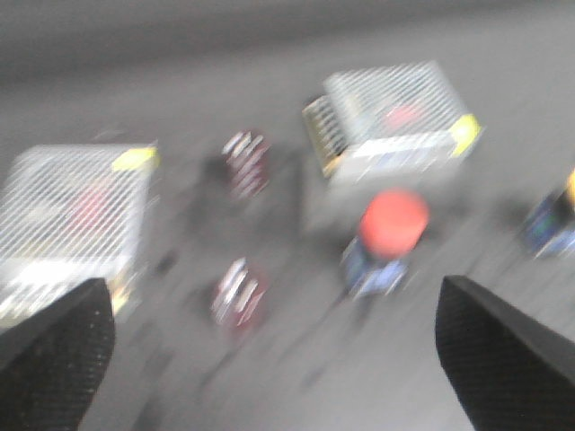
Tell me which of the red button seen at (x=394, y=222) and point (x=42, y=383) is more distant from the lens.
The red button seen at (x=394, y=222) is deeper.
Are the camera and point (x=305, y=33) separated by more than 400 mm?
yes
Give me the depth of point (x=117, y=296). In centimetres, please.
Point (x=117, y=296) sits about 32 cm away.
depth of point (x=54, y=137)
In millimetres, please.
Approximately 424 mm.
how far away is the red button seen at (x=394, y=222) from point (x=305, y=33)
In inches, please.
It comes to 13 in.
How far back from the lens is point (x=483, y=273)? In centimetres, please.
I'd estimate 37 cm.
